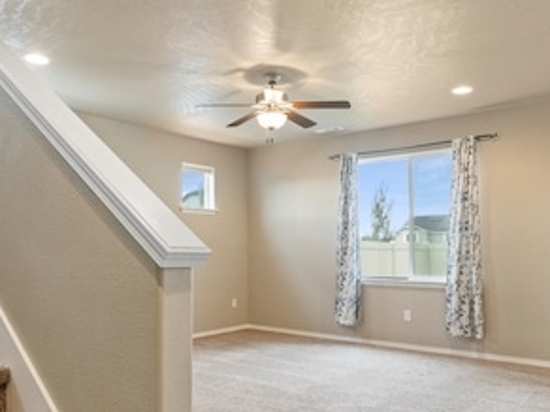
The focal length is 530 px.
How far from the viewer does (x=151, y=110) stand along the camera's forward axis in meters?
5.41

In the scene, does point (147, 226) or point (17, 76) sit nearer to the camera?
point (147, 226)

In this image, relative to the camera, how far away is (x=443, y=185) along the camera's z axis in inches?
237

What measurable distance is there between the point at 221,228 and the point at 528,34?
425 centimetres

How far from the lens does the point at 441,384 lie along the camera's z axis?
4.29m

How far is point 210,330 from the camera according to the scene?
259 inches

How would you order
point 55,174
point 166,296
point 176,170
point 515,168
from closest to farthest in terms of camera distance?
point 166,296 < point 55,174 < point 515,168 < point 176,170

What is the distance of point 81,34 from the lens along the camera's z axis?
11.7 ft

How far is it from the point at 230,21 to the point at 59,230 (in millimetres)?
2215

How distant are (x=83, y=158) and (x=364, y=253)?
5.31m

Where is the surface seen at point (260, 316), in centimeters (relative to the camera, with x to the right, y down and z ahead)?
(-21, 156, 714)

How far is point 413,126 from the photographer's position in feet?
20.1

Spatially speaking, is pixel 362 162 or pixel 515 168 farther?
pixel 362 162

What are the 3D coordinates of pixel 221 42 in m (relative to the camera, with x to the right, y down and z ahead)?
(-0.38, -1.09, 3.69)

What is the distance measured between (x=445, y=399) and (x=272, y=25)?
2.91 meters

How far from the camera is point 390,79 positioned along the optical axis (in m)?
4.54

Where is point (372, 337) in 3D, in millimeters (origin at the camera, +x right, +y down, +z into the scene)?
(1137, 1589, 6192)

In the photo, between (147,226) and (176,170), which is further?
(176,170)

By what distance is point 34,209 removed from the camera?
1.65 meters

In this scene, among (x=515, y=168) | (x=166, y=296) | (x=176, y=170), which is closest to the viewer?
(x=166, y=296)

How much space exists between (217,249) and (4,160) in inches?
199

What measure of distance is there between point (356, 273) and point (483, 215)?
1.54 m

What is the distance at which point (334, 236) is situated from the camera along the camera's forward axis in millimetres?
6608
